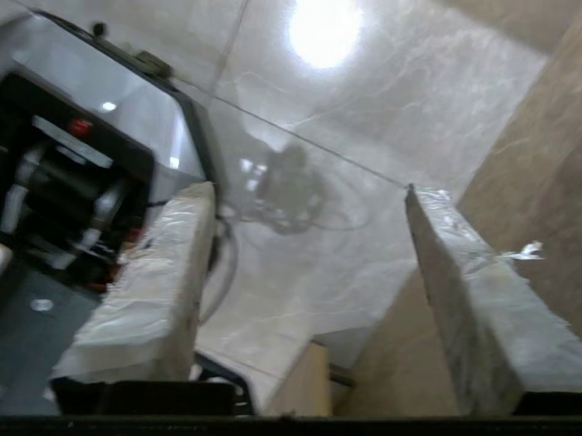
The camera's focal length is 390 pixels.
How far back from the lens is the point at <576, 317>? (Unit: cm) 47.1cm
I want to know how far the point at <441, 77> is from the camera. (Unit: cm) 78.6cm
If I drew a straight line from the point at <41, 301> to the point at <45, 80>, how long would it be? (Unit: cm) 37.7cm
